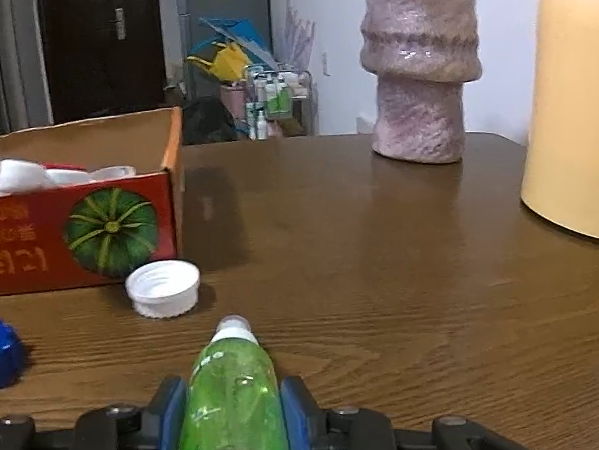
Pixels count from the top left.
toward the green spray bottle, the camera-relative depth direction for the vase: closer
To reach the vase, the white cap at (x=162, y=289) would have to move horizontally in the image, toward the right.
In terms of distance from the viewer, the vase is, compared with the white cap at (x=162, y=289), farther.
